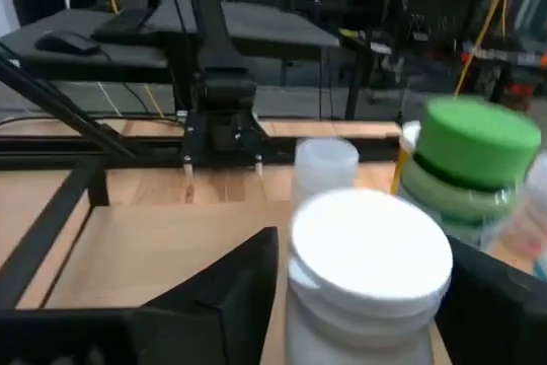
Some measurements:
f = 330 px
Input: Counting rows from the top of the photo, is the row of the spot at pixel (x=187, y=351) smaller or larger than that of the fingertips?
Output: larger
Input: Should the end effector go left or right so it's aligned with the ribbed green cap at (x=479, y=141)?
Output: right
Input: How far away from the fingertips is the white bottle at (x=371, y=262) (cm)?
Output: 4 centimeters
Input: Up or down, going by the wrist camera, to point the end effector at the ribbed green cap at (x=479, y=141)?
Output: up
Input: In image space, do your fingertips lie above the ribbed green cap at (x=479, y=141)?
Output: no
